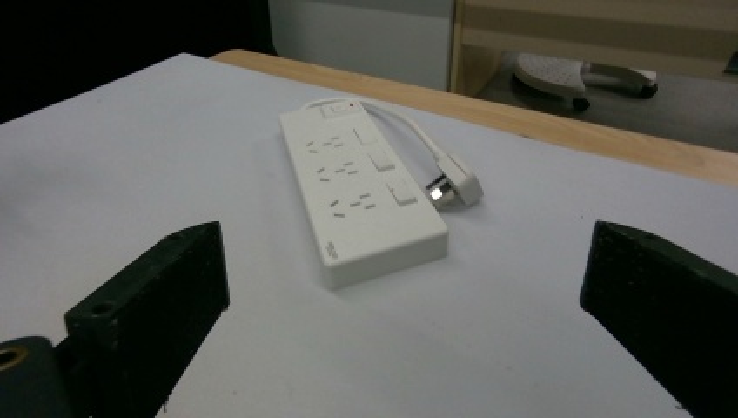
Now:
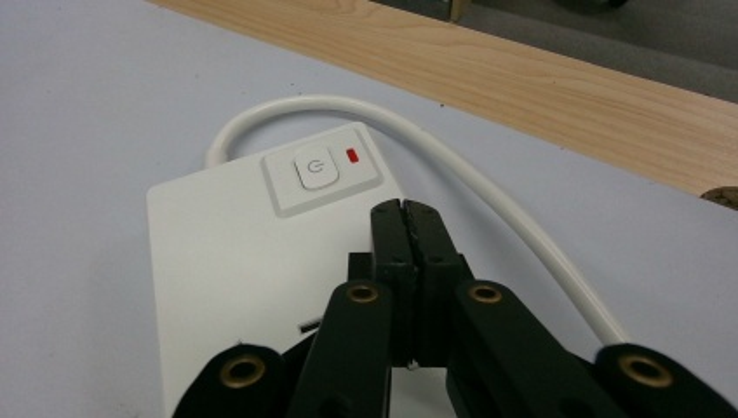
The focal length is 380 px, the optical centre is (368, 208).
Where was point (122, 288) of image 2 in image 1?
[264, 150]
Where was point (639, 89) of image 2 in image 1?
[490, 105]
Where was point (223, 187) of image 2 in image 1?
[306, 113]
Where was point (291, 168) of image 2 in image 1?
[330, 108]
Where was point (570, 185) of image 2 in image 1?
[438, 124]
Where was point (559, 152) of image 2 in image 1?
[437, 116]
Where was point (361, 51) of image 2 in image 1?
[363, 93]
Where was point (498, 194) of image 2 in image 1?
[402, 115]
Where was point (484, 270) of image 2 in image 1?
[399, 145]
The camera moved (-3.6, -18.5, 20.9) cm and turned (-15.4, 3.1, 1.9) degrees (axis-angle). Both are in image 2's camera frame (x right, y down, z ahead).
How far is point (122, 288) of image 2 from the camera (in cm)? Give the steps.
In image 1: (264, 150)
Lens distortion: small
Corrected for the turn = (264, 150) rotated by (15.4, -3.1, -1.9) degrees = (228, 40)
Parallax in y = 40 - 288 = -248 px
Pixels from centre = 40 - 208 = -168 px
Depth = (focal length * move down - pixels from centre * move ahead) / parallax = (380 * (-18.5) - (-168) * 20.9) / (-248) = (-7030 - (-3511.2)) / (-248) = -3518.8 / (-248) = 14.2 cm
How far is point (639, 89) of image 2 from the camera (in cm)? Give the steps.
In image 1: (490, 105)
Lens distortion: small
Corrected for the turn = (490, 105) rotated by (15.4, -3.1, -1.9) degrees = (475, -18)
Parallax in x = 475 - 639 = -164 px
Pixels from centre = 475 - 368 = 107 px
Depth = (focal length * move right - pixels from centre * move ahead) / parallax = (380 * (-3.6) - 107 * 20.9) / (-164) = (-1368 - 2236.3) / (-164) = -3604.3 / (-164) = 22.0 cm
